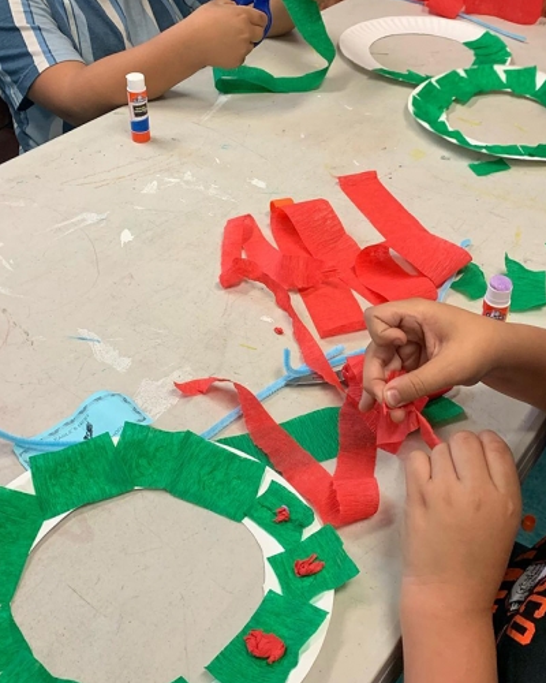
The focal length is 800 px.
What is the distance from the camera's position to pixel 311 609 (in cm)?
55

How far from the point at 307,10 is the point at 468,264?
640 mm

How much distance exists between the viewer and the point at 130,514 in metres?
0.62

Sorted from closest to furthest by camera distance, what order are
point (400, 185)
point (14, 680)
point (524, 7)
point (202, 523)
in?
point (14, 680) → point (202, 523) → point (400, 185) → point (524, 7)

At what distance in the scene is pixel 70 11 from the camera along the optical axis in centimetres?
131

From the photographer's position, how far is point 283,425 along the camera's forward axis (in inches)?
26.8

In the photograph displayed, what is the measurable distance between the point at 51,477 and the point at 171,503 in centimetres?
9

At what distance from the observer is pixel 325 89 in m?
1.19

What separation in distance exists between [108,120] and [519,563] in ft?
2.48

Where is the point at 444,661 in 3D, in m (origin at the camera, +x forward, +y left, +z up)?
(0.54, -0.11, -0.21)

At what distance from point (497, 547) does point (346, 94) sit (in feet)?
2.57

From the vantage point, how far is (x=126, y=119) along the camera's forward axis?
108 centimetres

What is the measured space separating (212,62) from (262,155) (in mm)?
203

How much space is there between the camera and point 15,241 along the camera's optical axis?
87 centimetres

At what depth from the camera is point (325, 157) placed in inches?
40.4

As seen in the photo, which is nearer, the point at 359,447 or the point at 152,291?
the point at 359,447

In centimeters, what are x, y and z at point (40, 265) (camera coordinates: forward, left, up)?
(84, 24, 8)

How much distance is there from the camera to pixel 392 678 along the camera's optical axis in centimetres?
55

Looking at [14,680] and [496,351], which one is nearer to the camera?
[14,680]

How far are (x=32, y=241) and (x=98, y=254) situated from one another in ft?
0.25

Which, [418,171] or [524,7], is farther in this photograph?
[524,7]

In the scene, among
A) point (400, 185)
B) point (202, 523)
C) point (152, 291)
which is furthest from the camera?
point (400, 185)

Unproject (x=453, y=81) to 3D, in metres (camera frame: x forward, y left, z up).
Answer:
(1.18, -0.28, 0.40)
